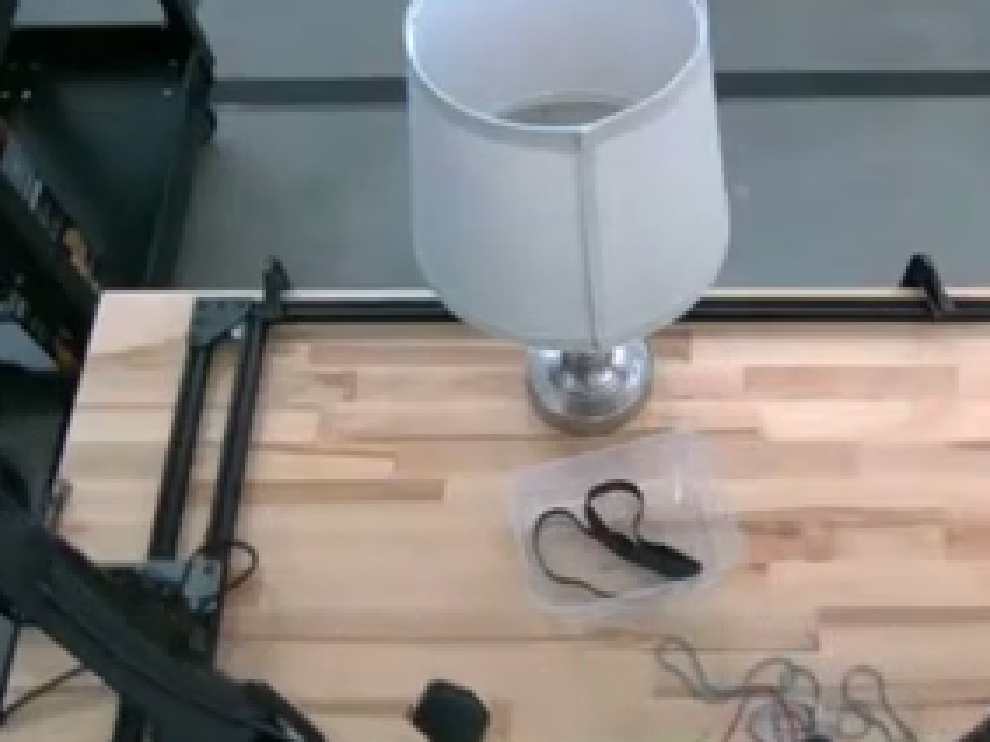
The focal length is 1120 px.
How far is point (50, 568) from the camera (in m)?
0.67
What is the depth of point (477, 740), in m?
0.81
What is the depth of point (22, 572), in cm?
66.5
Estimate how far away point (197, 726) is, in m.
0.71
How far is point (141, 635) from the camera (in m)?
0.70
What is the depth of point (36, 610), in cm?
67.0
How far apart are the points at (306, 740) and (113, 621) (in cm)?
14.4
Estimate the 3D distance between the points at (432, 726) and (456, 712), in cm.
3.3
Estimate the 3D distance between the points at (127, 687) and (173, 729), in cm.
3.9
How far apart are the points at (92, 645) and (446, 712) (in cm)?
24.7
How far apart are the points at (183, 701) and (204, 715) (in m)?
0.02
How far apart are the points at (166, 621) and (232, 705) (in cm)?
22.9
